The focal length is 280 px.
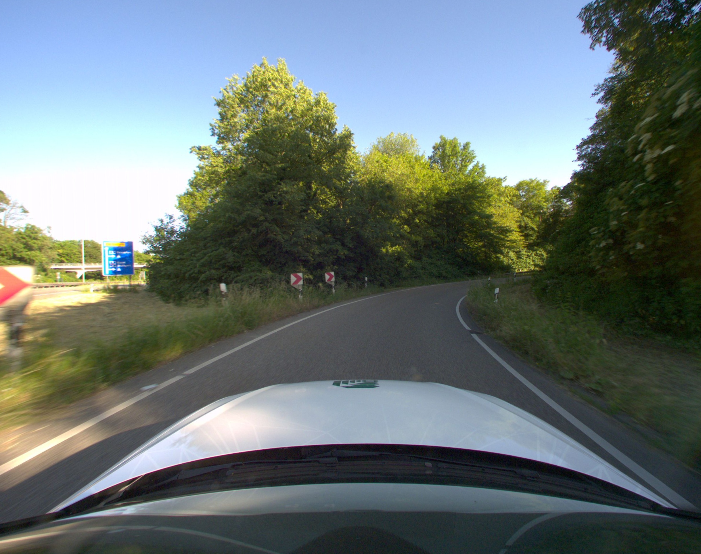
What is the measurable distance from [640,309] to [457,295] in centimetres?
1104

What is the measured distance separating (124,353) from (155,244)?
21.4 meters

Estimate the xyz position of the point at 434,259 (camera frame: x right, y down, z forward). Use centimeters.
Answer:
(1014, -218, 3394)

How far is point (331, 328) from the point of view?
7.61 metres

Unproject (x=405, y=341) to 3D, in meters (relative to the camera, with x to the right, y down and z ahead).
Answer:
(1.25, 1.45, 6.34)

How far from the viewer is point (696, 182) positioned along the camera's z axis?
486 centimetres

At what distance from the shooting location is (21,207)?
233 ft

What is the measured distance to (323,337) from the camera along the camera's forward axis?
6.50m

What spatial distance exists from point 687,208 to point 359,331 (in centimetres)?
763

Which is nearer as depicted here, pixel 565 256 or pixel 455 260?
pixel 565 256

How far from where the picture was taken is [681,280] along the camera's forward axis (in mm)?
6942

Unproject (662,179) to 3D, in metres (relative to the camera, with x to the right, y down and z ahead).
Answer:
(7.19, -2.24, 6.40)

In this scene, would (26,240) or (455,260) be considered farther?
(26,240)

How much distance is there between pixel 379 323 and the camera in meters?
8.40

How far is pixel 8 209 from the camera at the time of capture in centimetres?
6844

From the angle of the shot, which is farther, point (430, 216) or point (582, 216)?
point (430, 216)

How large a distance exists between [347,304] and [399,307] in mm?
2366

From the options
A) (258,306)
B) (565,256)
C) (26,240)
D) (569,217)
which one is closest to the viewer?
(258,306)

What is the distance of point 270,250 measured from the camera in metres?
19.6

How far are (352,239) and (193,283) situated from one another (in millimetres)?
11474

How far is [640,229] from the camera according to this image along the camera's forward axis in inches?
257

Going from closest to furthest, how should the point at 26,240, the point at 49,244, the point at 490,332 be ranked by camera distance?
the point at 490,332 → the point at 26,240 → the point at 49,244

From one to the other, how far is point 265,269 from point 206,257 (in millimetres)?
3543
